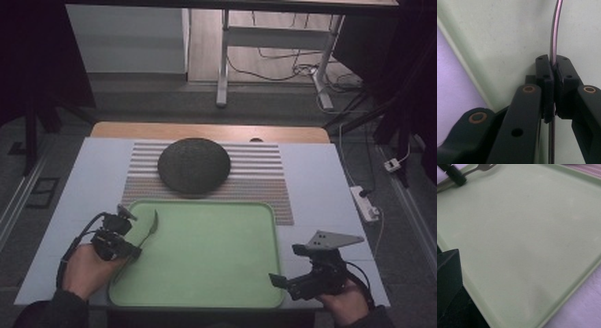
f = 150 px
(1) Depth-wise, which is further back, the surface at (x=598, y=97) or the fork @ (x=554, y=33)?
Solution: The fork @ (x=554, y=33).
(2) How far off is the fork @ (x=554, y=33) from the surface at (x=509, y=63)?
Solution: 3.6 centimetres.
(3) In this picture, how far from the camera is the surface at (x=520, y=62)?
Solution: 10.3 centimetres.
